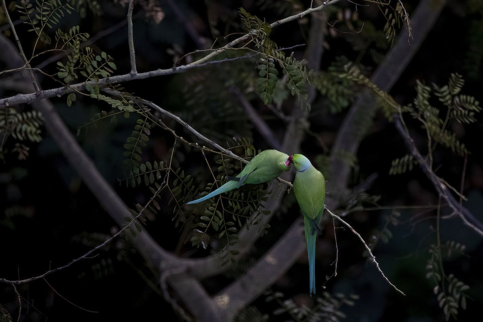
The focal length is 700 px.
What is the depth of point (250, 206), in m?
1.932
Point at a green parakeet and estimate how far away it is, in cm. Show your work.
Position in the image: (309, 205)
Endpoints: (304, 156), (314, 293)
Apparent size = sqrt((314 - 304)^2 + (293 - 156)^2) = 137 px
Real size: about 38.0 cm
Depth = focal length * real size / apparent size = 700 * 38.0 / 137 = 194.2 cm
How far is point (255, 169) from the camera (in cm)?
188.4
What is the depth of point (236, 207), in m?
1.928
